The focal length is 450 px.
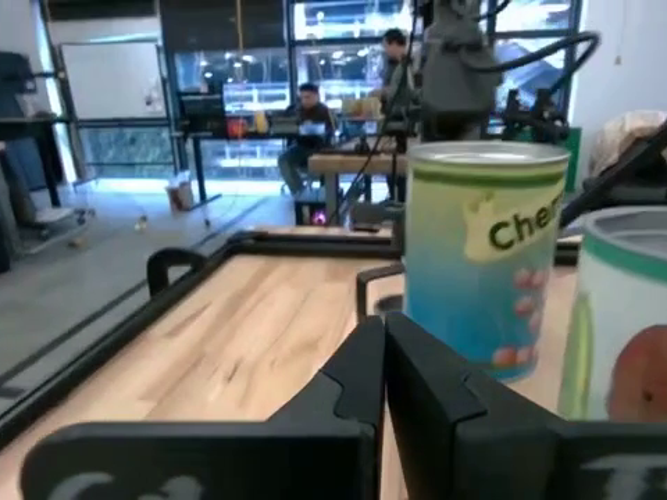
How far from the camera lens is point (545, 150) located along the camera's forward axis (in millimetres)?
205

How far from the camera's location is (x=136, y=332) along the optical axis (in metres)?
0.555

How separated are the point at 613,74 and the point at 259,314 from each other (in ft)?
17.861

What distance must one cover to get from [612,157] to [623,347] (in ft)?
10.387

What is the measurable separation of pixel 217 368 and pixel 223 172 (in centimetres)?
489.6

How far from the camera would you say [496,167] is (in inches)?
6.62

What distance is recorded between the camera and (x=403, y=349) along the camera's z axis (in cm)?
8.4

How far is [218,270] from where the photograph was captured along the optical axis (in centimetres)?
76.2

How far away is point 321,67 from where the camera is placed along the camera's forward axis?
479.0cm

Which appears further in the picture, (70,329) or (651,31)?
(651,31)

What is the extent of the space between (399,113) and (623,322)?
1.970m

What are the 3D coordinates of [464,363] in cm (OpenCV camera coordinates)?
(2.3, 2.0, 7.8)

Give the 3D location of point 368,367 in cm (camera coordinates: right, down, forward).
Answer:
(0.6, 2.0, 7.5)

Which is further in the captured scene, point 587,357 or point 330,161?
point 330,161

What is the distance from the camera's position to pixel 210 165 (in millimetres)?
5127

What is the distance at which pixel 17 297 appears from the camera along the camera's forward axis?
2.820m

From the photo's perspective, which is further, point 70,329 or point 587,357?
point 70,329
